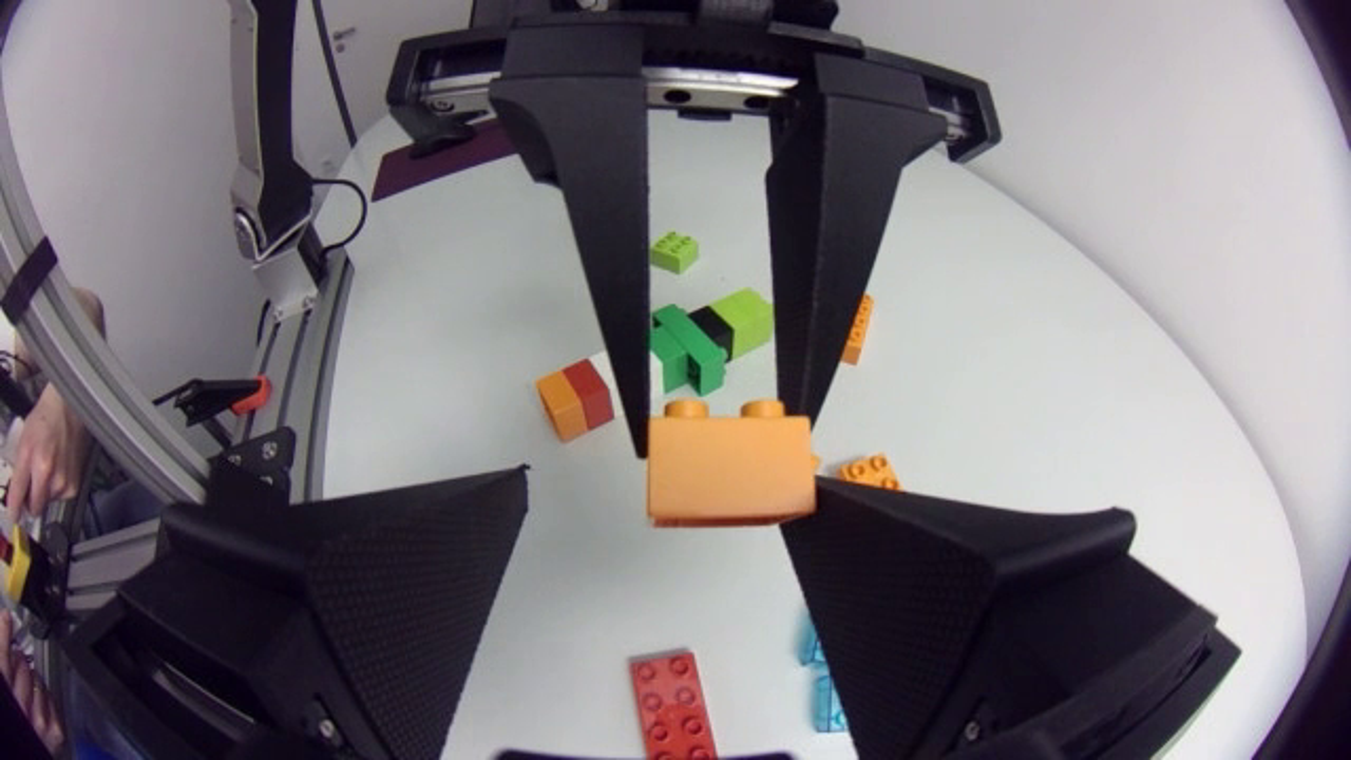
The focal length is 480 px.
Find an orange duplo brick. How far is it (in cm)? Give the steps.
Position in the image: (729, 463)
Edge pixels: (649, 463), (811, 463)
Span in the image = 811 - 649 = 162 px
Actual span: about 3.1 cm
Depth = focal length * actual span / span in the image = 480 * 3.1 / 162 = 9.2 cm
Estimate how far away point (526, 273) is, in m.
0.439
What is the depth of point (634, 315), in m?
0.091
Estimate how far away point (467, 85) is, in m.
0.098
